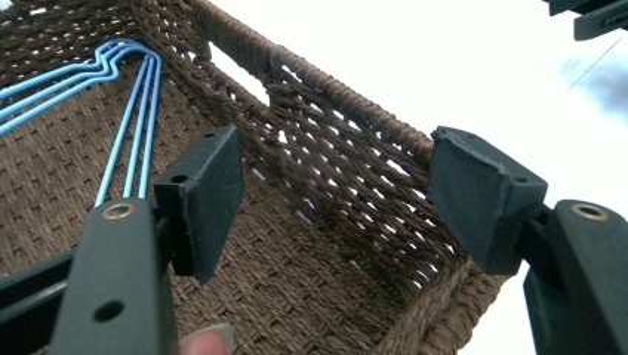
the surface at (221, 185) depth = 9 cm.
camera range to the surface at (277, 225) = 23 cm.
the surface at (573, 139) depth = 31 cm.
